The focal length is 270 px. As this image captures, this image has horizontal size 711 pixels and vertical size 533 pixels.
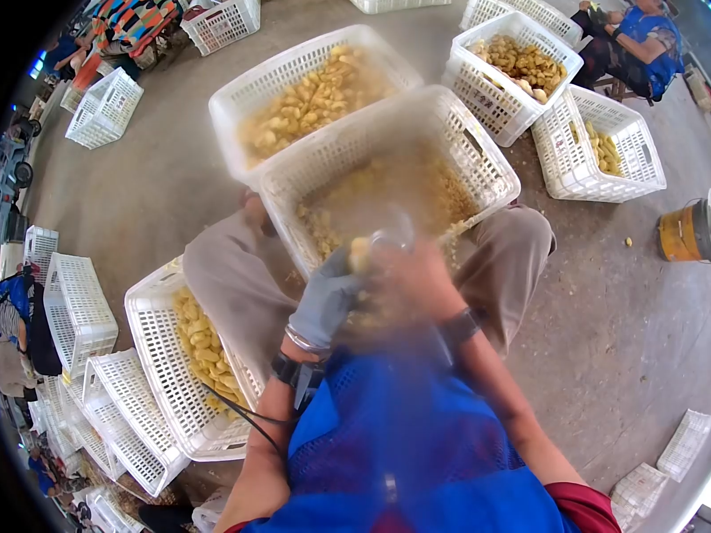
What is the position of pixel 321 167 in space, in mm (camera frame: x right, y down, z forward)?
(-96, -265, 705)

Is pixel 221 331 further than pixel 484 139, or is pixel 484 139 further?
pixel 484 139

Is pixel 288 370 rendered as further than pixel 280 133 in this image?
No

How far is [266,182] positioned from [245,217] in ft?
0.305

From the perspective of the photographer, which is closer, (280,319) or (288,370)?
(288,370)

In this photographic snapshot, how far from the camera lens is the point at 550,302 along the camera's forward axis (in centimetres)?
76.7

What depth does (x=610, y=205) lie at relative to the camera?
2.484 ft

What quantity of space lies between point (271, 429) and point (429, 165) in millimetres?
820

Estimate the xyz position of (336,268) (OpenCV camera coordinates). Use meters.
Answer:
(-0.027, 0.003, 0.395)

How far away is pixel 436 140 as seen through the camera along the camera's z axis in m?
0.765

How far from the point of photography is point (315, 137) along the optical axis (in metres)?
0.564

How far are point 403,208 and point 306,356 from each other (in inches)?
24.45

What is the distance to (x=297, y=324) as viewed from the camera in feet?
1.157

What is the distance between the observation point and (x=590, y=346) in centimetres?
74.2

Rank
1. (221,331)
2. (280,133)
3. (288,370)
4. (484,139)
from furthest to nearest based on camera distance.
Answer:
(280,133)
(484,139)
(221,331)
(288,370)

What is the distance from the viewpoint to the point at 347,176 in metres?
0.815

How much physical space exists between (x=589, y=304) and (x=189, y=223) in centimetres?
153.5

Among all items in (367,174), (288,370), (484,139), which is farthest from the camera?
(367,174)

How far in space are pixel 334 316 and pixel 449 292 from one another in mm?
155

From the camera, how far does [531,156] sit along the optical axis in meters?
0.809

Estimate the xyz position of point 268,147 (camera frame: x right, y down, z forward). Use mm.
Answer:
(-263, -342, 715)

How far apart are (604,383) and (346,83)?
1.519 m

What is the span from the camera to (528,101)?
0.561 metres
